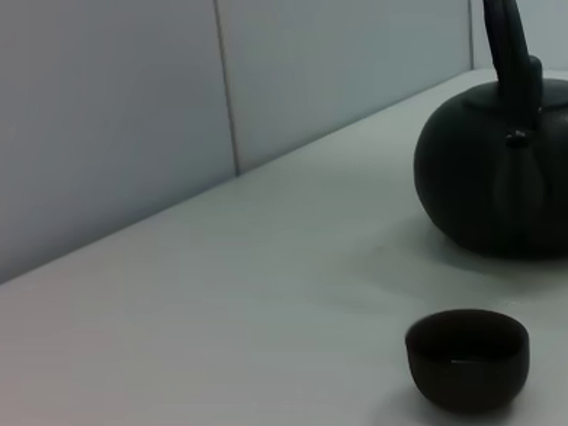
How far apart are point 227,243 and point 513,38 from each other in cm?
22.6

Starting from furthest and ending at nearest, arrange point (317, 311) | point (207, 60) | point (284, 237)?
1. point (207, 60)
2. point (284, 237)
3. point (317, 311)

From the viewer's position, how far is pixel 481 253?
0.510m

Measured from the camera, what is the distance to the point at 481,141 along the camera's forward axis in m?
0.468

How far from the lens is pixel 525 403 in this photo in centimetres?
36.5

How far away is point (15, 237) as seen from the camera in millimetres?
568

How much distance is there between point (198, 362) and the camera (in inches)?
17.01

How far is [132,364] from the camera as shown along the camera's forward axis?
44.0 cm

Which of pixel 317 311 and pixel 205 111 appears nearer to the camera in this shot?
pixel 317 311

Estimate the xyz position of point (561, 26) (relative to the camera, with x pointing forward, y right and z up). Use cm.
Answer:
(91.9, 29.3, 19.7)

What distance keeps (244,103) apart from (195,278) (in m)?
0.218

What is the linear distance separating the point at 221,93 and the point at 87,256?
6.91 inches

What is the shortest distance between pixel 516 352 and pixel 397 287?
12.6cm

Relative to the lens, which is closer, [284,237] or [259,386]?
[259,386]

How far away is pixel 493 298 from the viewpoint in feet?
1.495

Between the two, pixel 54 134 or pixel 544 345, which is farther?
pixel 54 134

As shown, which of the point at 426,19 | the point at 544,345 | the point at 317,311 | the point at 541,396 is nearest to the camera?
the point at 541,396

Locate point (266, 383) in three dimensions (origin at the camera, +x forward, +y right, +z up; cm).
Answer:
(40.6, -0.8, -7.7)

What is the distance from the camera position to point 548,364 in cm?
39.2

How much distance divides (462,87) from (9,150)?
1.674ft

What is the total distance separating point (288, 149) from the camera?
2.485 feet

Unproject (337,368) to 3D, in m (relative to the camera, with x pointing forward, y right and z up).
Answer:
(0.411, 0.025, -0.072)

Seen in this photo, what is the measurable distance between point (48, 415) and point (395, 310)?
174 mm
